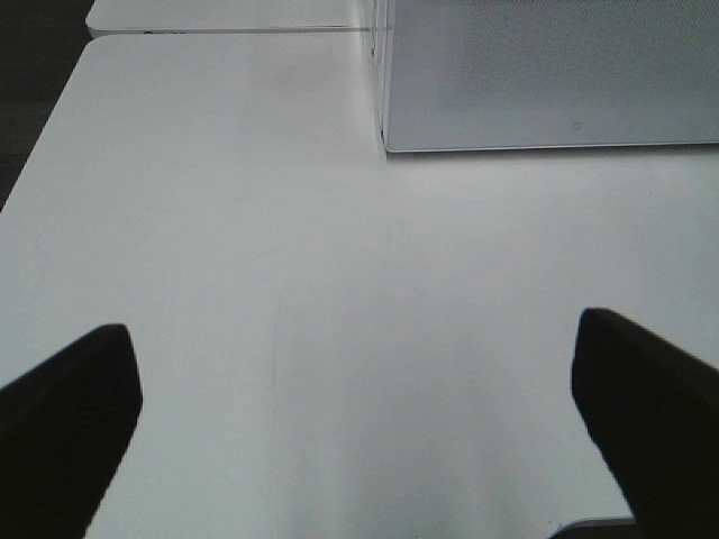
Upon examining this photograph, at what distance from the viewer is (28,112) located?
189.9 cm

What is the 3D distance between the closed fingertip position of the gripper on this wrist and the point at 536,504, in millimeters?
271

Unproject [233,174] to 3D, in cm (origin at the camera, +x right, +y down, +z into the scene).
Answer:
(-11.9, -6.8, 53.3)

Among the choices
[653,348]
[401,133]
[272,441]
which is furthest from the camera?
[401,133]

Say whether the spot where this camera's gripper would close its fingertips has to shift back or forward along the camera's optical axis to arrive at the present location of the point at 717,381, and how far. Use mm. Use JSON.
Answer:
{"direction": "back", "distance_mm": 32}

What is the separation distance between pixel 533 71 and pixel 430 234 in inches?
6.32

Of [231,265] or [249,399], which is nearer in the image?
[249,399]

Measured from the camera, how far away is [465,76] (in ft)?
1.537

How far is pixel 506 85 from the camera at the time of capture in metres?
0.478

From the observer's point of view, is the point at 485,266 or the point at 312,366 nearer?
the point at 312,366

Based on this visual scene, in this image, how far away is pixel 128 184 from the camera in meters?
0.526

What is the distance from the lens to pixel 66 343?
41.4 cm

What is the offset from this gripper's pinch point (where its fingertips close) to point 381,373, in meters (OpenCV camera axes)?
(0.017, 0.059, 0.273)

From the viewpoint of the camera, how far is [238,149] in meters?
0.557

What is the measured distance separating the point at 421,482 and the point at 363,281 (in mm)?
159

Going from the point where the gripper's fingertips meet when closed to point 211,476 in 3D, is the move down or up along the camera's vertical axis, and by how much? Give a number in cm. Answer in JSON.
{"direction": "down", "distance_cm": 11.3}

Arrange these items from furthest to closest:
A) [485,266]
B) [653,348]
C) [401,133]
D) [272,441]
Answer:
[401,133] → [485,266] → [272,441] → [653,348]

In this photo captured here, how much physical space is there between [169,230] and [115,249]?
0.151ft

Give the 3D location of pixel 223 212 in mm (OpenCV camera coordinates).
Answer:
(-121, -29, 500)

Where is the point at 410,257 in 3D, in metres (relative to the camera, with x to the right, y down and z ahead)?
(0.044, 0.011, 0.462)

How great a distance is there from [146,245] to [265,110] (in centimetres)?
20.7

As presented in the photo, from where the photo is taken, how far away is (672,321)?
417 mm

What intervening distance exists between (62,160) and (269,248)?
246mm

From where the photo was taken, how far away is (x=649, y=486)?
0.097 m

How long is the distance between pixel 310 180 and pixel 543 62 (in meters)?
0.227

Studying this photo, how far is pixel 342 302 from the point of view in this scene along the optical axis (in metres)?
0.434

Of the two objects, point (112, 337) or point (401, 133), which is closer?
point (112, 337)
